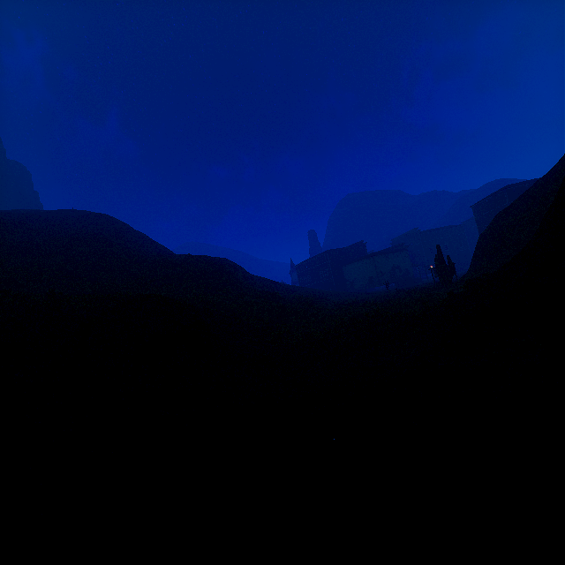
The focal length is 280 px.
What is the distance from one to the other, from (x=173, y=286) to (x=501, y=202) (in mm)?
47133

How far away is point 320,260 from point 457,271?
34285 millimetres

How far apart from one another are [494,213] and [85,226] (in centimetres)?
5904

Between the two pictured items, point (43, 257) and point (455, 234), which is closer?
point (43, 257)

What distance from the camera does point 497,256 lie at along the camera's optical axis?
20.7 meters

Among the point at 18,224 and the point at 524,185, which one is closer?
the point at 18,224

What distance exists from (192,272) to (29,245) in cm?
1535

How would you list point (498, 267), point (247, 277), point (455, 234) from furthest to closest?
point (455, 234), point (247, 277), point (498, 267)

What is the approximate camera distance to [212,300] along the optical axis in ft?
63.3

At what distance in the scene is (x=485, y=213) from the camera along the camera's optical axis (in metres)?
45.8

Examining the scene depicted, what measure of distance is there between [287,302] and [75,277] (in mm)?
18847

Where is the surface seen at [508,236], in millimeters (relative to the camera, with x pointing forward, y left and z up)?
(20734, -16620, 3402)

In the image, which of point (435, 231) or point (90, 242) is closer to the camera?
point (90, 242)

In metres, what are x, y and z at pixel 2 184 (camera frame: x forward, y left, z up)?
(70.69, 70.14, 24.63)

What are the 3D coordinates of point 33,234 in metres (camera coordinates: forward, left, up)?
(32.34, 28.55, 5.51)

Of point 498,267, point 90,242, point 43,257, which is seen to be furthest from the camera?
point 90,242

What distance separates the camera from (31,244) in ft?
90.0

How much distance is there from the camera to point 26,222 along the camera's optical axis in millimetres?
34656

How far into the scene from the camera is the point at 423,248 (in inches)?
2726

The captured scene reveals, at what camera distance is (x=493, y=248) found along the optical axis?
72.0 feet

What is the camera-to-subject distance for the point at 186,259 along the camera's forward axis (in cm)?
3338

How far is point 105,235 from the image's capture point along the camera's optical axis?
36.2 m

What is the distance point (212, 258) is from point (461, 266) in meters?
62.8
